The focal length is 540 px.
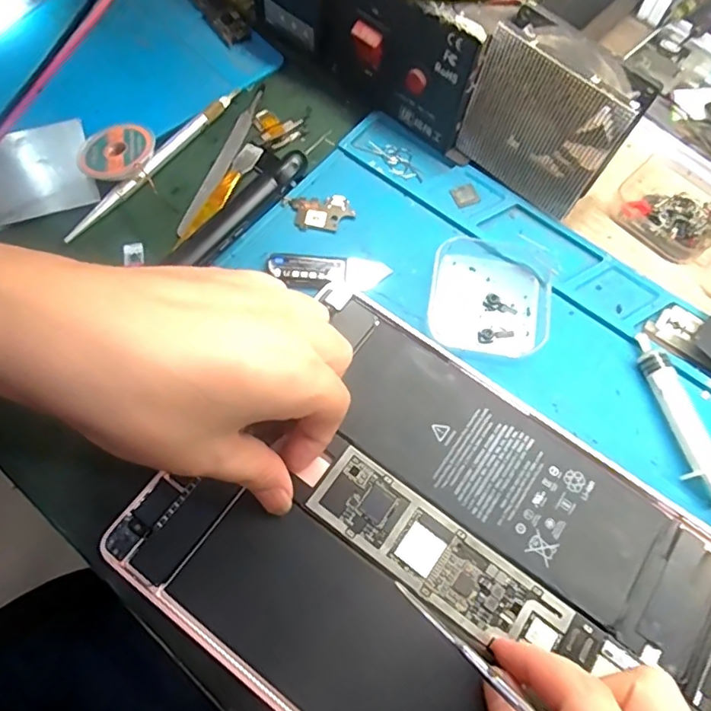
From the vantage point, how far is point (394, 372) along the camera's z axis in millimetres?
278

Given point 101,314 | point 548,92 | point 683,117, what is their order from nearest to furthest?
1. point 101,314
2. point 548,92
3. point 683,117

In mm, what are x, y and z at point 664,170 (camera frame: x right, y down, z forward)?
(194, -116, 341)

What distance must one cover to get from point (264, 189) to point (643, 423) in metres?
0.238

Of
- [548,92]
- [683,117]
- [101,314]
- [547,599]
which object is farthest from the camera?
[683,117]

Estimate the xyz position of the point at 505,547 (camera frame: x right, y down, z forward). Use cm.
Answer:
(6.8, 8.7, 24.7)

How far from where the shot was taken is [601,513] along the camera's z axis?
10.07 inches

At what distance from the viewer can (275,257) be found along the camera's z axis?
298 mm

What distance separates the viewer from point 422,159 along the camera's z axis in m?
0.333

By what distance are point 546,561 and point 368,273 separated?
169 millimetres

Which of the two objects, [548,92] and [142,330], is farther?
[548,92]

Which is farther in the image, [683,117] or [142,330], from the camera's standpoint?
[683,117]

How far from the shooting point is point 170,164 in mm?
321

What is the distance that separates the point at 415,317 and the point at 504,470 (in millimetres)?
92

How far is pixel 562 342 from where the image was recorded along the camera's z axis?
29.3 cm

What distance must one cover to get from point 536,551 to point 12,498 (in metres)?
1.037

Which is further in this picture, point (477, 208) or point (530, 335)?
point (477, 208)

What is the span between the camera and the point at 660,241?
32.0cm

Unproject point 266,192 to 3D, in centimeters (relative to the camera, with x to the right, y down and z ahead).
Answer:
(-5.0, -9.2, 30.8)

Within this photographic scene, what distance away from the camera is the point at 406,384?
276 mm

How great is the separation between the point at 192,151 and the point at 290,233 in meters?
0.083

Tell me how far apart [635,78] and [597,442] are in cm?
17.5

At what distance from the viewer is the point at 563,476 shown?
26.1 cm
